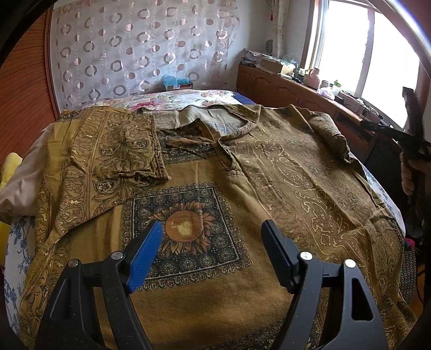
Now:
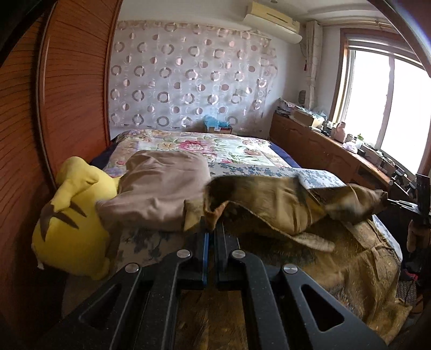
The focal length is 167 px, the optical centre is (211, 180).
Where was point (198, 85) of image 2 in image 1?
[152, 46]
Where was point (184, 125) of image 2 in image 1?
[143, 89]
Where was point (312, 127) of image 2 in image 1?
[282, 74]
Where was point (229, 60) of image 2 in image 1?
[184, 16]
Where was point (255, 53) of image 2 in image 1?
[212, 6]
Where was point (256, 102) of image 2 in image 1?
[217, 54]
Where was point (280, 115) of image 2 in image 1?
[246, 65]
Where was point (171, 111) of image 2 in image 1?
[127, 78]
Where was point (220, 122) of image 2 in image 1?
[179, 80]
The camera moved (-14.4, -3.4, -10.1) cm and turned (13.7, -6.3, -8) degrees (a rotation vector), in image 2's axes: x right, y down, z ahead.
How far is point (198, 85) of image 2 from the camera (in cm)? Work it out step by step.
Match in image 1: (152, 46)
Lens distortion: too large to triangulate
Depth ≈ 177.6 cm
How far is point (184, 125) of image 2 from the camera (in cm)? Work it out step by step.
Match in image 1: (143, 89)
Lens distortion: too large to triangulate
Depth ≈ 201.9 cm
